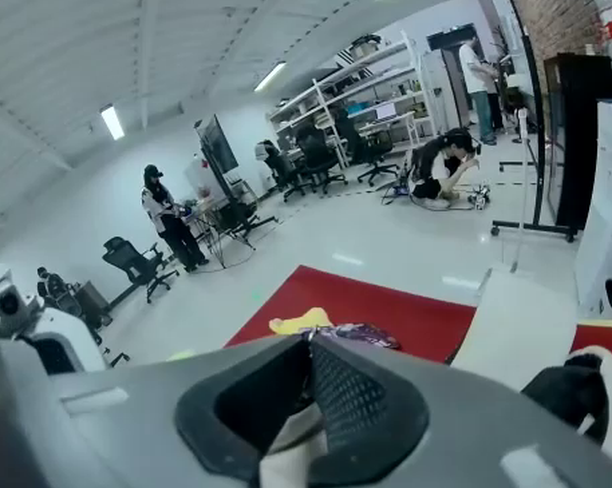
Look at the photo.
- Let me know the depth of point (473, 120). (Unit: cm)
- Roughly 343 centimeters.
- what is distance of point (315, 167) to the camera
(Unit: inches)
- Roughly 128 inches.
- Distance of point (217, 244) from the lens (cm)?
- Roughly 340 centimeters.
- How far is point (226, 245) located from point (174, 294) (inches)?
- Roughly 43 inches.
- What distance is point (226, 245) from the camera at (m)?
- Roughly 3.13 meters.
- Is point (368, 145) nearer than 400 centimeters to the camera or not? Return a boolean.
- True
